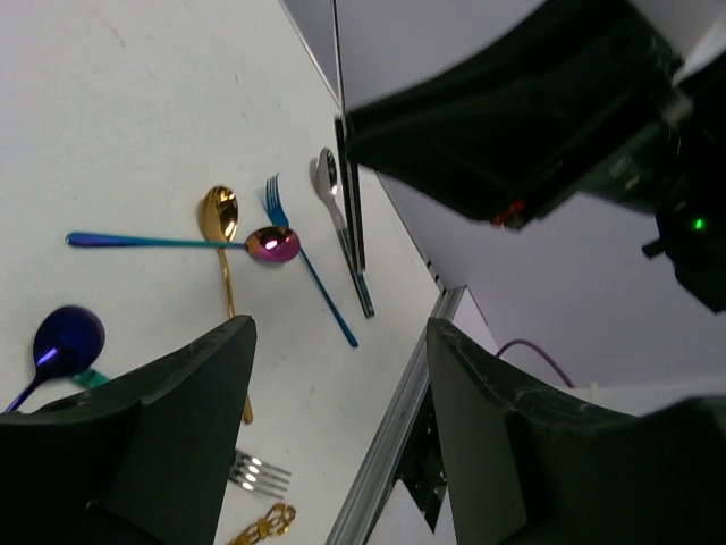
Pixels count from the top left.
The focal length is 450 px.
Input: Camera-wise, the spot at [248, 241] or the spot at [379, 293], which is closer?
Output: Should be the spot at [248, 241].
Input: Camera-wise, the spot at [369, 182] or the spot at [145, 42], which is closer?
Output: Should be the spot at [145, 42].
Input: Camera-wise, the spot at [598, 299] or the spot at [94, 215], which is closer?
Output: Should be the spot at [94, 215].
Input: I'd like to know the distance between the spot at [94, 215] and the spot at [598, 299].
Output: roughly 70.8 cm
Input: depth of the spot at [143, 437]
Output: Roughly 7.4 cm from the viewpoint.
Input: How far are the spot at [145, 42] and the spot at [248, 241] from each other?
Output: I get 19.9 cm.
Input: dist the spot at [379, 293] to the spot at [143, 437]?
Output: They're about 52.1 cm apart.
